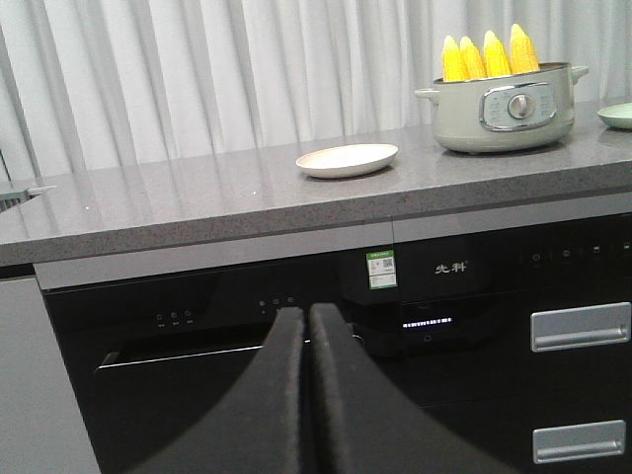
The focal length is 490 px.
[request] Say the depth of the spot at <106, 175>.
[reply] 1.30 m
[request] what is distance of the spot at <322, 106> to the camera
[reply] 1.34 m
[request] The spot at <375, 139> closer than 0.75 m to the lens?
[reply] nope
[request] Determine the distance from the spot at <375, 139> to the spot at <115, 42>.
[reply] 0.74 m
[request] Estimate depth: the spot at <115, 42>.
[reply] 1.31 m
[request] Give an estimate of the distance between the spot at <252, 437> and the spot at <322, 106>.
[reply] 1.32 m
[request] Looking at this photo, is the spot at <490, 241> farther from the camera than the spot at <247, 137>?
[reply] nope
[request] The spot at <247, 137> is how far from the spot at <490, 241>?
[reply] 0.80 m
